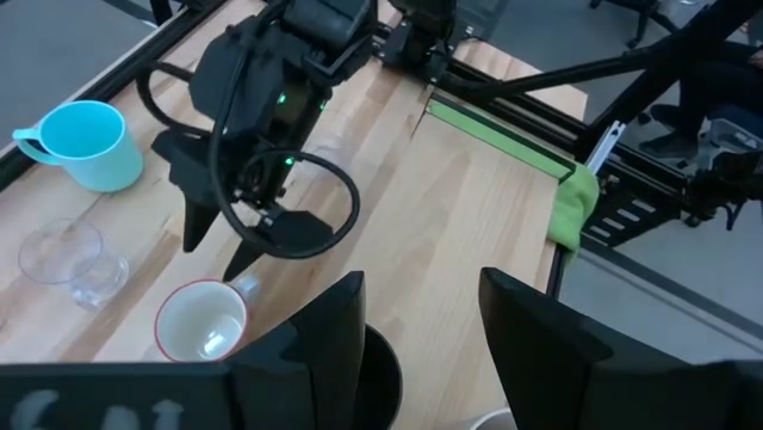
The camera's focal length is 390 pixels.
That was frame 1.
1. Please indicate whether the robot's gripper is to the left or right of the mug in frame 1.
right
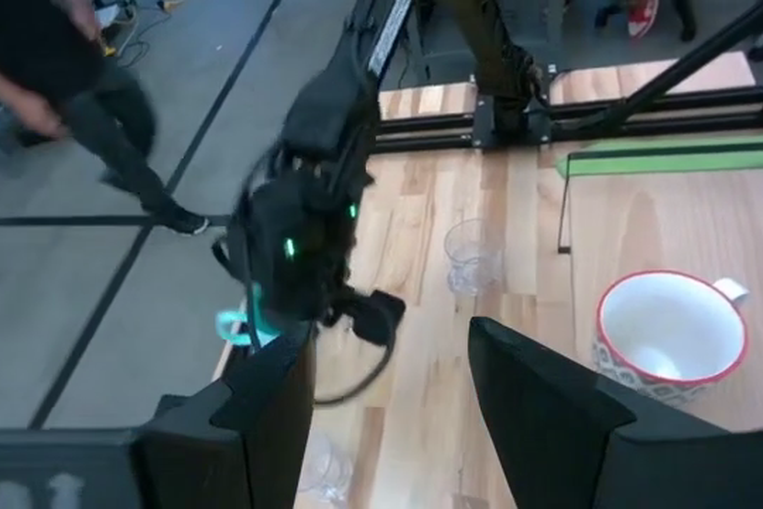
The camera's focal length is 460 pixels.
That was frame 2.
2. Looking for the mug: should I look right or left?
right
